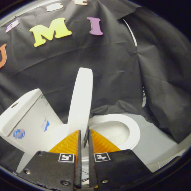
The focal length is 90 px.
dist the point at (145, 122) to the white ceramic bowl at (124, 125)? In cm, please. 54.3 cm
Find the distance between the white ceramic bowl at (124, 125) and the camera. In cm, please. 47.5 cm
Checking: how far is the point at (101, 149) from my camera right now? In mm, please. 81 mm
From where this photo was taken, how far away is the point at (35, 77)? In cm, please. 72.3 cm
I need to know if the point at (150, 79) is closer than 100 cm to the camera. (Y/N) Y
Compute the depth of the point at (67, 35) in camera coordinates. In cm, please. 60.1 cm
